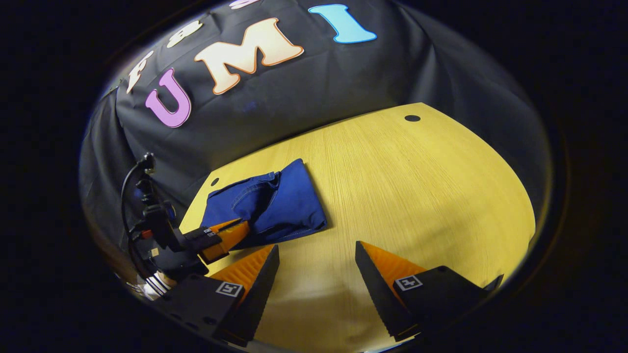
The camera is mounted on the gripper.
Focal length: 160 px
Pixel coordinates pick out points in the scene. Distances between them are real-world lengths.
[request] Measure the straight-line distance from the spot at pixel (321, 269) to the spot at pixel (381, 90). A rough figure will do. Reply in plain English.
[reply] roughly 64 cm
[request] Give me the depth of the spot at pixel (439, 191). A rough figure will do. Reply in plain English.
[reply] It's 23 cm away.
[request] How far off is the spot at pixel (321, 269) from whoever took this picture? A rough figure will do. Reply in plain English.
[reply] I'd say 22 cm.
[request] Report the point-to-point distance between the spot at pixel (439, 191) and the spot at pixel (410, 256). A rough figure will do. Reply in plain English.
[reply] Roughly 14 cm.
